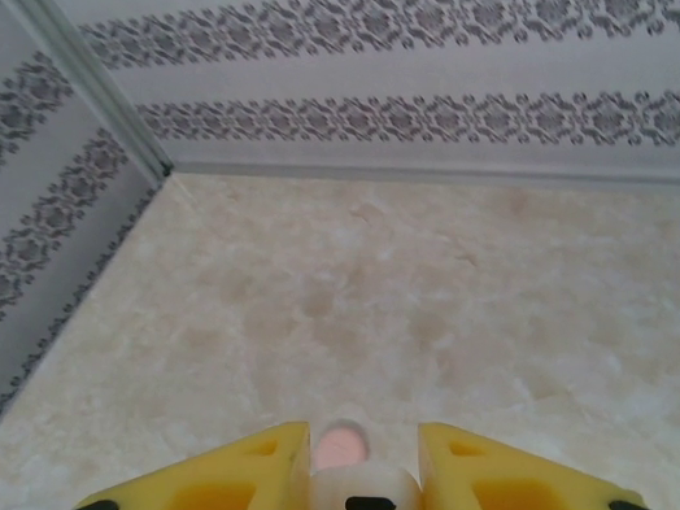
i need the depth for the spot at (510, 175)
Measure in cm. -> 62.9 cm
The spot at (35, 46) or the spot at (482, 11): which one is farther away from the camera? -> the spot at (35, 46)
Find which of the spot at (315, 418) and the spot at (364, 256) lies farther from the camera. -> the spot at (364, 256)
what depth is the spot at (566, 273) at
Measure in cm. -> 52.3 cm
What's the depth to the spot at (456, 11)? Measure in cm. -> 50.6 cm
